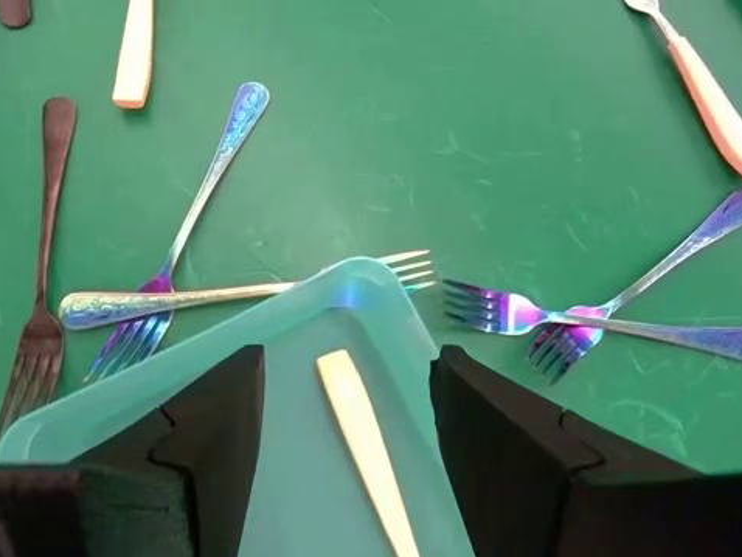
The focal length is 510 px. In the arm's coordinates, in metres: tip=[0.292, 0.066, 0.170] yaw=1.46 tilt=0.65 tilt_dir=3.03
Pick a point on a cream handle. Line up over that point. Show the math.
Cream handle: at (359, 427)
Where the gripper would land: (317, 406)
Offset right in the picture ~ 0.021 m
Offset up in the picture ~ -0.011 m
Picture right, in the arm's axes = (cos(yaw), sin(yaw)) = (cos(1.46), sin(1.46)) = (0.111, 0.994)
Picture up, in the arm's axes = (-sin(yaw), cos(yaw)) = (-0.994, 0.111)
Move = offset right * picture right + offset up * picture up = 0.021 * (0.111, 0.994) + (-0.011) * (-0.994, 0.111) = (0.013, 0.020) m
Goal = tip + move = (0.292, 0.066) + (0.013, 0.020) = (0.305, 0.086) m
Length of the move = sqrt(0.013**2 + 0.020**2) = 0.024 m
Lined up to begin with (within 0.02 m)? 0.024 >= 0.02, so no
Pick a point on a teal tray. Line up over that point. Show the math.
Teal tray: at (297, 407)
Where the gripper would land: (317, 406)
Offset right in the picture ~ -0.010 m
Offset up in the picture ~ 0.000 m
Picture right, in the arm's axes = (cos(yaw), sin(yaw)) = (cos(1.46), sin(1.46)) = (0.111, 0.994)
Picture up, in the arm's axes = (-sin(yaw), cos(yaw)) = (-0.994, 0.111)
Move = offset right * picture right + offset up * picture up = -0.010 * (0.111, 0.994) + 0.000 * (-0.994, 0.111) = (-0.001, -0.010) m
Goal = tip + move = (0.292, 0.066) + (-0.001, -0.010) = (0.291, 0.056) m
Length of the move = sqrt((-0.001)**2 + (-0.010)**2) = 0.010 m
Lined up to begin with (within 0.02 m)? 0.010 < 0.02, so yes
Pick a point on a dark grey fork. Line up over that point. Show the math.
Dark grey fork: at (47, 250)
Where the gripper would land: (317, 406)
Offset right in the picture ~ -0.154 m
Offset up in the picture ~ 0.087 m
Picture right, in the arm's axes = (cos(yaw), sin(yaw)) = (cos(1.46), sin(1.46)) = (0.111, 0.994)
Picture up, in the arm's axes = (-sin(yaw), cos(yaw)) = (-0.994, 0.111)
Move = offset right * picture right + offset up * picture up = -0.154 * (0.111, 0.994) + 0.087 * (-0.994, 0.111) = (-0.104, -0.143) m
Goal = tip + move = (0.292, 0.066) + (-0.104, -0.143) = (0.188, -0.077) m
Length of the move = sqrt((-0.104)**2 + (-0.143)**2) = 0.177 m
Lined up to begin with (within 0.02 m)? 0.177 >= 0.02, so no
